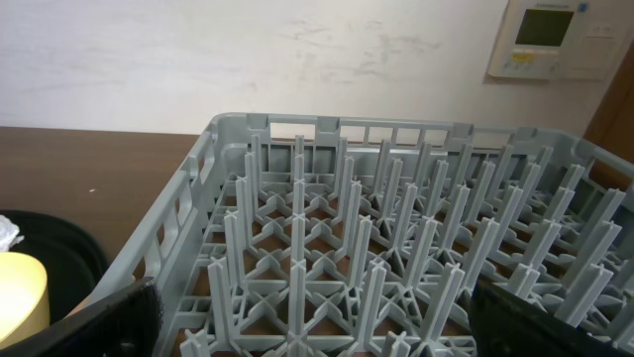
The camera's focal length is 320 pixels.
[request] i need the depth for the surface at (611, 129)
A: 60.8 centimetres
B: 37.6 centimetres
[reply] A
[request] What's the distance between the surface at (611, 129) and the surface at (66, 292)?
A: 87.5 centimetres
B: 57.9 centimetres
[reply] A
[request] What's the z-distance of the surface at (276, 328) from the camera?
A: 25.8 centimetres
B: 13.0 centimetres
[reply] A
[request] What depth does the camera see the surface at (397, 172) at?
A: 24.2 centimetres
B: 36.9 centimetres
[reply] B
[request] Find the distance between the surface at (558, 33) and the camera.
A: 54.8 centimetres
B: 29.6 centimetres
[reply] A
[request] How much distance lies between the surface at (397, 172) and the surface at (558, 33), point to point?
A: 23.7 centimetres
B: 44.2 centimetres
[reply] B
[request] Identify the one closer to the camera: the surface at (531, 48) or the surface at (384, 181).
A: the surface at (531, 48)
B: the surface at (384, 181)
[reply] B
